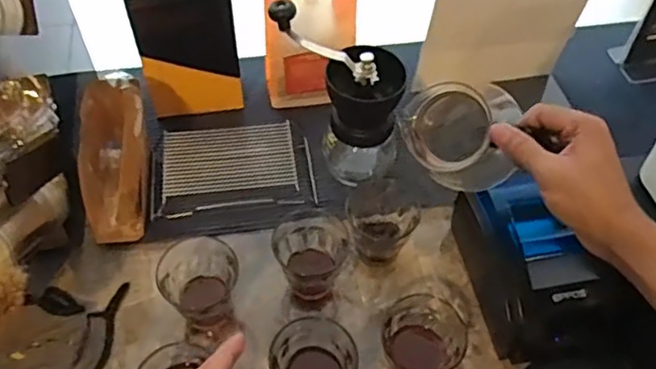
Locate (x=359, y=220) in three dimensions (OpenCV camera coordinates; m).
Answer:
(0.036, 0.041, 0.714)

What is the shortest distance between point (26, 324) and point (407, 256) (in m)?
0.409

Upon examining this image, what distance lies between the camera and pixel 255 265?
0.704m

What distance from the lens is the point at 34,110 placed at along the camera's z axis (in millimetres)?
619

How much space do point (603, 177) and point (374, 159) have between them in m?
0.360

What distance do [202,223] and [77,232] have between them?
0.464ft

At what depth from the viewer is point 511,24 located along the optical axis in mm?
778

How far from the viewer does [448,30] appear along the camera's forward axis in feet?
2.419

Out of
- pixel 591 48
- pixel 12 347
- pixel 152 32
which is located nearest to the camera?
pixel 12 347

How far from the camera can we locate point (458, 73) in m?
0.769

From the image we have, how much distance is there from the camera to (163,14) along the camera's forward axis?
0.693 metres

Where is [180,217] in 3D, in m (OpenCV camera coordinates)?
(-0.174, 0.038, 0.732)

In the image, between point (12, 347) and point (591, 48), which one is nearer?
point (12, 347)

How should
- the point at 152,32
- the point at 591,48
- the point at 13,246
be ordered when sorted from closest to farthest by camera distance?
1. the point at 13,246
2. the point at 152,32
3. the point at 591,48

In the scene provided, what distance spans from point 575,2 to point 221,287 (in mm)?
565

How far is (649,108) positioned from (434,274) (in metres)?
0.456

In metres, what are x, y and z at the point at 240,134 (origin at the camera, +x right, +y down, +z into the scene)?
(-0.108, -0.061, 0.759)

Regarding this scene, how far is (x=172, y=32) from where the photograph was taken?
71.4 cm

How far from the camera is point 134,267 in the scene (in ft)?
2.290

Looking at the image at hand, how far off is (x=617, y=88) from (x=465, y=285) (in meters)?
0.432

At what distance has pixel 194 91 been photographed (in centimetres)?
80.2

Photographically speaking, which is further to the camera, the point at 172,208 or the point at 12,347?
the point at 172,208

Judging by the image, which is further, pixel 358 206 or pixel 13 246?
pixel 358 206
